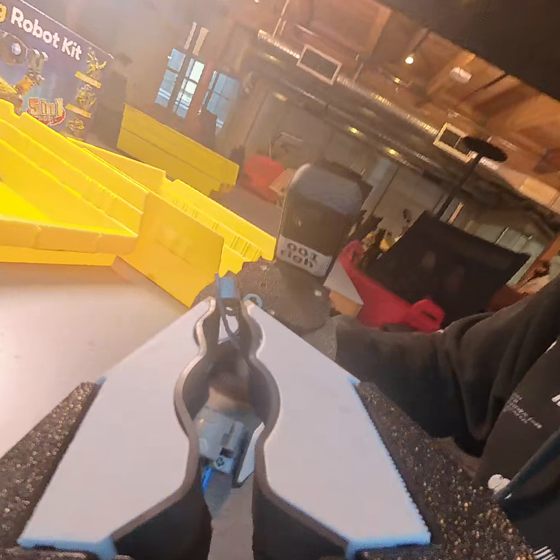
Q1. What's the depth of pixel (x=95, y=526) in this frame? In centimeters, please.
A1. 5.7 centimeters.

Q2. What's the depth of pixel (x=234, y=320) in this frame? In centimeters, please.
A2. 17.2 centimeters.

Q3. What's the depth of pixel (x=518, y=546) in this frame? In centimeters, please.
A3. 6.1 centimeters.

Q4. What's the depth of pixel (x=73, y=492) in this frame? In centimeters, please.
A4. 6.2 centimeters.

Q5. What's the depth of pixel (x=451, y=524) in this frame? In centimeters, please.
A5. 6.4 centimeters.

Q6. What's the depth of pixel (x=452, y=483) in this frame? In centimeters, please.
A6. 7.2 centimeters.

